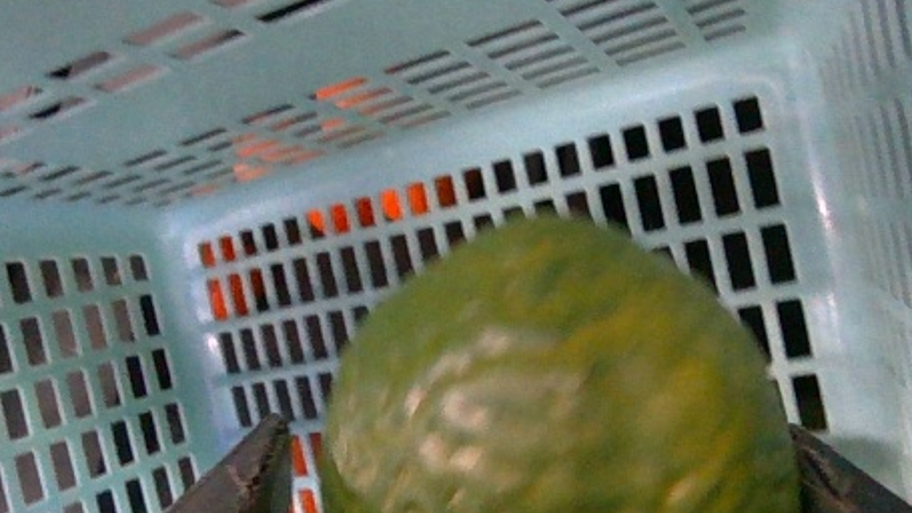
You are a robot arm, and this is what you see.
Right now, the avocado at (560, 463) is 1 in from the gripper tips.
